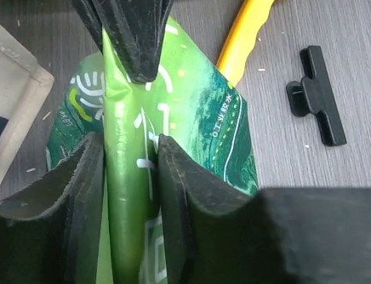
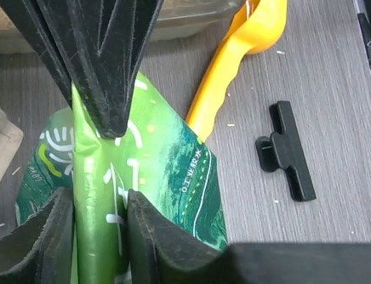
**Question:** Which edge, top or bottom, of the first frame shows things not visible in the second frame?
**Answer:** Bottom.

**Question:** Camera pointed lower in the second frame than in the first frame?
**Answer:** No.

